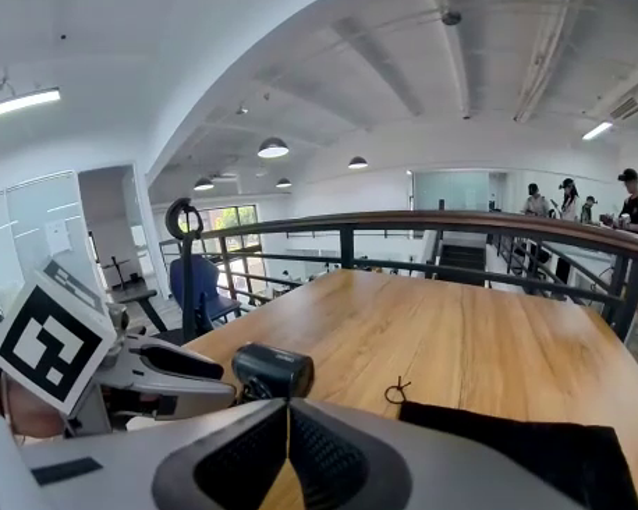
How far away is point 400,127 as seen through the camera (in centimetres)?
541.7

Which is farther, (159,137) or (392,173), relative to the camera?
(392,173)

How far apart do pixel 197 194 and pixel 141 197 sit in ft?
10.176

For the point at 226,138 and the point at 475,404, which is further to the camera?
the point at 226,138

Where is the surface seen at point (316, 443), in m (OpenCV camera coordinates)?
(0.001, 0.078, 0.067)

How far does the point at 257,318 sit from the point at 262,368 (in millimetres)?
291

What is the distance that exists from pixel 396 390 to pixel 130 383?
0.321m

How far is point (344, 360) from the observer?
1.121ft

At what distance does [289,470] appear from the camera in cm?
15.2

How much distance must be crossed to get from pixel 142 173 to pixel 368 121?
5373 millimetres

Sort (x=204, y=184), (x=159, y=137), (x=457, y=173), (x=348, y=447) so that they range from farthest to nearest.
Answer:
1. (x=457, y=173)
2. (x=204, y=184)
3. (x=159, y=137)
4. (x=348, y=447)

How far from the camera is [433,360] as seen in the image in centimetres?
32.0

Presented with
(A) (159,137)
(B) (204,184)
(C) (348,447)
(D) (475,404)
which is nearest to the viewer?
(C) (348,447)

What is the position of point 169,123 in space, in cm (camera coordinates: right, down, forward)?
(-160.3, -156.5, 189.1)

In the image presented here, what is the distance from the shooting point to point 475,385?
0.820ft

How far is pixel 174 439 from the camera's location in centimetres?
4.4

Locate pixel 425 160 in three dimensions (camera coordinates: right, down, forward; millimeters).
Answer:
(2908, -2618, 5457)

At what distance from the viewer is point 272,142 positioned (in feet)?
10.357

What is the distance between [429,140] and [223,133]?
5.169 meters

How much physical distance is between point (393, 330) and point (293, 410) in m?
0.393

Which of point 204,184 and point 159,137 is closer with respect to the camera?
point 159,137

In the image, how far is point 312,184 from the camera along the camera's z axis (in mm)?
7276

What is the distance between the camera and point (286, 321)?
49.4 centimetres
